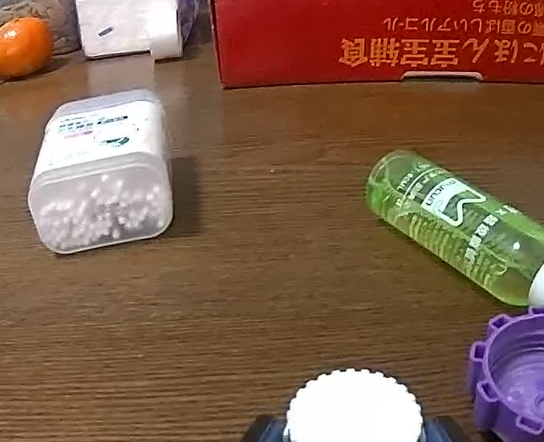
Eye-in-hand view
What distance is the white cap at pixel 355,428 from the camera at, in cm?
~14.7 cm
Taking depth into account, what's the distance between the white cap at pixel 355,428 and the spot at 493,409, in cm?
~3.9 cm
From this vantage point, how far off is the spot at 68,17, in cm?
~57.4 cm
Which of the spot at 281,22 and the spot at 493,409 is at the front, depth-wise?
the spot at 493,409
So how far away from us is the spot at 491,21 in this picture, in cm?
~39.4 cm
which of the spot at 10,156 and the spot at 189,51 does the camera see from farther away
the spot at 189,51
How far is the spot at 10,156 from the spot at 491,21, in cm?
~34.4 cm
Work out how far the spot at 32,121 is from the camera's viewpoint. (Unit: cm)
~42.7 cm
